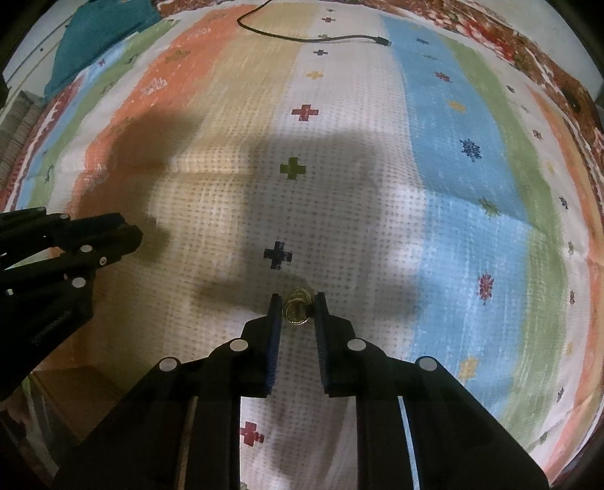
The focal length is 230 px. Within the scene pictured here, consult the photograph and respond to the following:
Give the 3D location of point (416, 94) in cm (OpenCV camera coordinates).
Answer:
(10.9, -14.5, 16.5)

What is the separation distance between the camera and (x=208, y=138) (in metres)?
0.15

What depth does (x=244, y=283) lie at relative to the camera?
0.424 ft

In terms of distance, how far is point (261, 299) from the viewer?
12.6 centimetres

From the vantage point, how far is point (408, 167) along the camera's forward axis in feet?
0.46

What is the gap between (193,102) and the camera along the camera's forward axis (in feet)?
0.55

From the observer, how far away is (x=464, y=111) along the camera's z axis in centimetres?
16.2

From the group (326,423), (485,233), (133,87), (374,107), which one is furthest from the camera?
(133,87)

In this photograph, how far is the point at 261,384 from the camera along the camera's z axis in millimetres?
65

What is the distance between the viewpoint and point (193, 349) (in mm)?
119

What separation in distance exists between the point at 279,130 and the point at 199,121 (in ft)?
0.24

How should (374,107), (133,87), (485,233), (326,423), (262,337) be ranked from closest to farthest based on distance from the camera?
1. (262,337)
2. (326,423)
3. (485,233)
4. (374,107)
5. (133,87)

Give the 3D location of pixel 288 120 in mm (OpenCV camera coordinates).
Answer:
(-10, -95, 156)

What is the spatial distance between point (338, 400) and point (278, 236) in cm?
10.2

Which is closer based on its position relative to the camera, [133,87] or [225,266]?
[225,266]

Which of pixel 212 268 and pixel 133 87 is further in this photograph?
pixel 133 87

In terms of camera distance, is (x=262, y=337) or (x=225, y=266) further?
(x=225, y=266)

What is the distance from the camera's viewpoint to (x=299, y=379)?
0.374ft

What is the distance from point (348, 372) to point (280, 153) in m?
0.14

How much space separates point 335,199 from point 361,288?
5.4 centimetres

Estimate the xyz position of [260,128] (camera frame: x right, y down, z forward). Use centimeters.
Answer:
(-3.0, -8.8, 15.5)

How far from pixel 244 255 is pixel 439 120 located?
196 mm

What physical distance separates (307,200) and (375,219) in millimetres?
42
